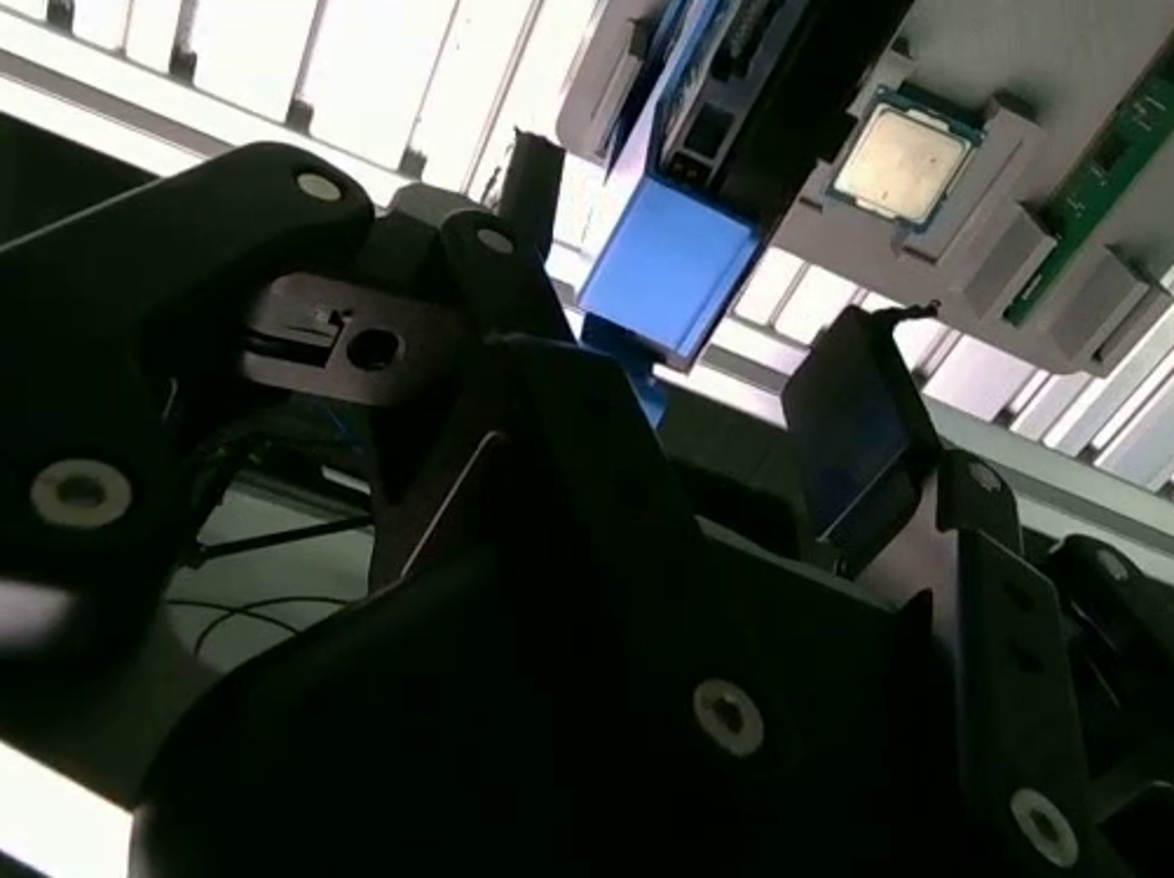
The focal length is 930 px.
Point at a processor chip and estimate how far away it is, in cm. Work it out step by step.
Pixel: (905, 155)
Opposite edges: (873, 211), (931, 114)
Size in pixels = √((931 - 873)² + (211 - 114)²) = 113 px
Actual size ≈ 3.3 cm
Depth = focal length · actual size / size in pixels = 930 · 3.3 / 113 = 27.2 cm
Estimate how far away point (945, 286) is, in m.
0.314
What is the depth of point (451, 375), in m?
0.105
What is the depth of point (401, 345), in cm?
10.1
